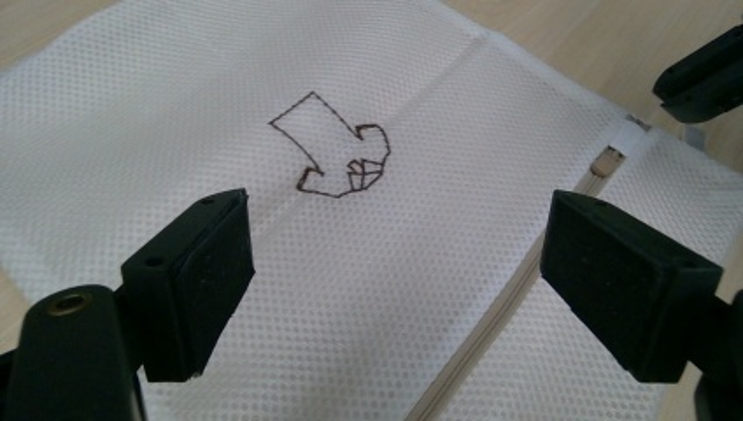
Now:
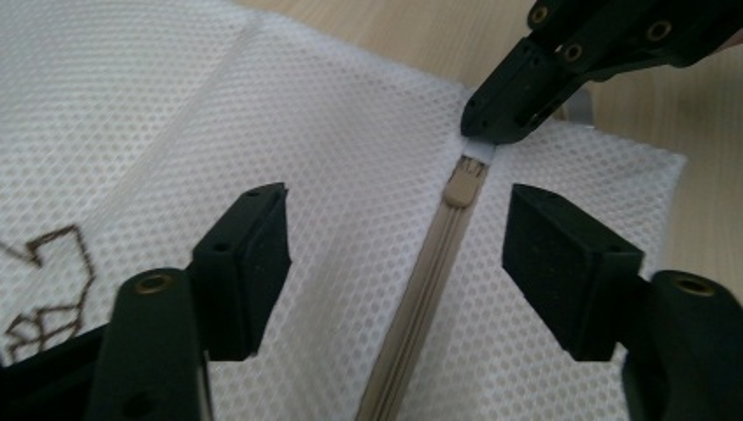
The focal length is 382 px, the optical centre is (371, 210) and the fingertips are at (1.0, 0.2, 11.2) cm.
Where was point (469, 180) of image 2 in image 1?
[610, 162]
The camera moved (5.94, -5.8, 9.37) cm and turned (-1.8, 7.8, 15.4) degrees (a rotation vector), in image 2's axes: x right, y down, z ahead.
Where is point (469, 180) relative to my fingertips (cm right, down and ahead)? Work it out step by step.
Same point in image 1: (610, 162)
Lens distortion: small
With the camera's turn undone = (610, 162) rotated by (1.8, -7.8, -15.4) degrees = (524, 102)
Shift in y = 102 - 180 = -78 px
Pixels from centre = 102 - 210 = -108 px
Depth = (focal length * move down - pixels from centre * move ahead) / shift = (382 * (-5.8) - (-108) * 9.37) / (-78) = (-2215.6 - (-1011.96)) / (-78) = -1203.64 / (-78) = 15.4 cm
Right of the camera = (x - centre x) * depth / focal length = (469 - 371) * 15.4 / 382 = 4.0 cm
Down from the camera = (y - centre y) * depth / focal length = (180 - 210) * 15.4 / 382 = -1.2 cm
Offset = (right, down, depth) - fingertips = (4.0, -1.2, 15.4) - (1.0, 0.2, 11.2) = (3.0, -1.4, 4.2) cm
If I closed now, would that point be between the fingertips? no
